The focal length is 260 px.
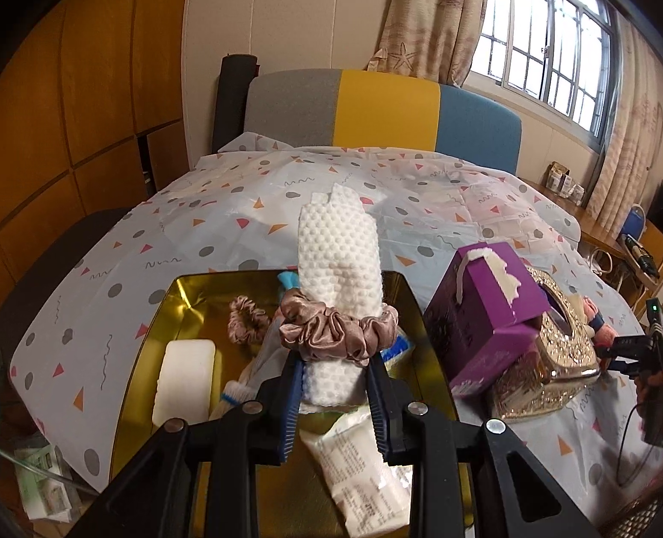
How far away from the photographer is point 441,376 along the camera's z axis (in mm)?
200

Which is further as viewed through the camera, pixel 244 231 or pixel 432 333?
pixel 244 231

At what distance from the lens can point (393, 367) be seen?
25.3 centimetres

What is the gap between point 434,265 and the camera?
1.365 ft

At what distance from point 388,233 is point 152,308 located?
16.11 inches

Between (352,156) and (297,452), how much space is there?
871 millimetres

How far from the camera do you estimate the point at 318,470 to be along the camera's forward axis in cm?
17.3

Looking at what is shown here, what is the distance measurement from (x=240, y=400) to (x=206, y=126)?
4.782 ft

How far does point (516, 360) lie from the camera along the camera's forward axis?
0.188m

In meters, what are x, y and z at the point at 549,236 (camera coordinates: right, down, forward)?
(0.545, -0.094, 0.489)

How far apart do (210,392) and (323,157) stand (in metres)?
0.759

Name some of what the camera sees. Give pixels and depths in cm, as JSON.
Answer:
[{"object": "sealed white packet", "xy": [360, 477], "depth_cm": 14.6}, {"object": "pink satin scrunchie", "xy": [339, 329], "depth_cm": 10.2}, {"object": "gold tray", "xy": [418, 337], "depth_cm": 25.3}, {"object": "white foam block", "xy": [185, 374], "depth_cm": 21.4}, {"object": "smaller scrunchie", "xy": [245, 318], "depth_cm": 27.5}, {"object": "patterned tablecloth", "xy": [163, 228], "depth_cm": 44.6}]

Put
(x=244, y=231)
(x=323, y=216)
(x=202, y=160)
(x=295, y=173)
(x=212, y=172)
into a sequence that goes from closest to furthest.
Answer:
(x=323, y=216) < (x=244, y=231) < (x=295, y=173) < (x=212, y=172) < (x=202, y=160)

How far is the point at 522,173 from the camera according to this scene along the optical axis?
1.079 m

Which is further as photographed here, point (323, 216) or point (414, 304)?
point (414, 304)

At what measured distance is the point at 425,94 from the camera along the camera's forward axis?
0.786 metres

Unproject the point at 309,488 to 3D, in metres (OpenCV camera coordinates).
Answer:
(-0.018, 0.178, 0.159)

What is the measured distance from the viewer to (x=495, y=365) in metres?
0.189
